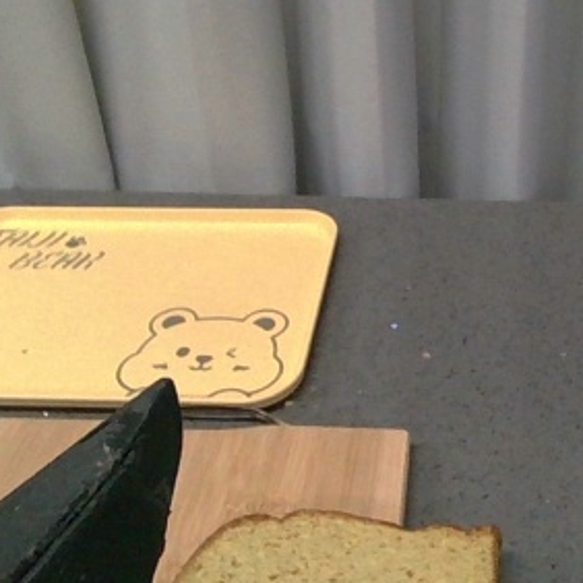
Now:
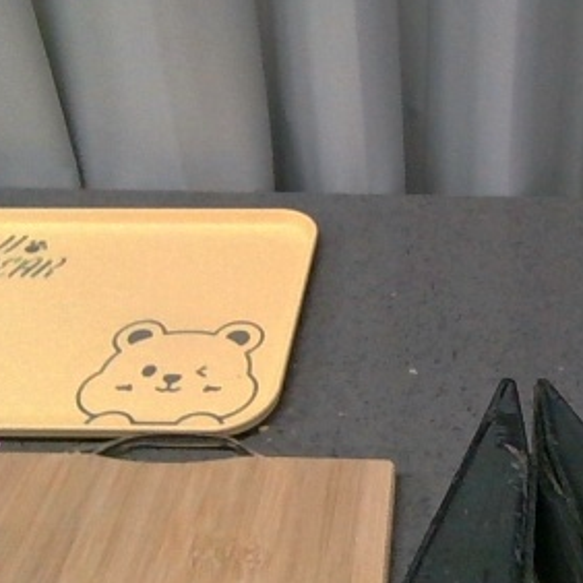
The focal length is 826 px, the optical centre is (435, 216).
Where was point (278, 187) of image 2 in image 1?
[300, 190]
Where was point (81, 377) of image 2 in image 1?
[121, 356]
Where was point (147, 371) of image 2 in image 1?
[181, 352]
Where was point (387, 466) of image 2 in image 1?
[402, 434]
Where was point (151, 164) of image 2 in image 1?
[182, 167]
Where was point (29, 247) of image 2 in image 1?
[70, 242]
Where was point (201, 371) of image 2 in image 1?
[231, 352]
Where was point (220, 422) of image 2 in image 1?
[248, 397]
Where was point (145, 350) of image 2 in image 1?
[179, 334]
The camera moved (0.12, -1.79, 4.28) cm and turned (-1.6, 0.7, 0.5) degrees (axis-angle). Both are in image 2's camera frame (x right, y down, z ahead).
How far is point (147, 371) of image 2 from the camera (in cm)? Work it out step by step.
In image 1: (181, 352)
Lens distortion: small
With the camera's turn undone = (181, 352) rotated by (1.6, -0.7, -0.5) degrees = (172, 331)
Shift in y = 331 − 371 = -40 px
Pixels from centre = 331 − 216 = 115 px
Depth = (focal length × move down − pixels from centre × move ahead) ÷ shift = (826 × (-1.79) − 115 × 4.28) ÷ (-40) = (-1478.54 − 492.2) ÷ (-40) = -1970.74 ÷ (-40) = 49.3 cm
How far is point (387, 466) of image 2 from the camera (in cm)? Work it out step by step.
In image 1: (402, 434)
Lens distortion: small
With the camera's turn undone = (402, 434) rotated by (1.6, -0.7, -0.5) degrees = (394, 410)
Shift in y = 410 − 466 = -56 px
Pixels from centre = 410 − 216 = 194 px
Depth = (focal length × move down − pixels from centre × move ahead) ÷ shift = (826 × (-1.79) − 194 × 4.28) ÷ (-56) = (-1478.54 − 830.32) ÷ (-56) = -2308.86 ÷ (-56) = 41.2 cm
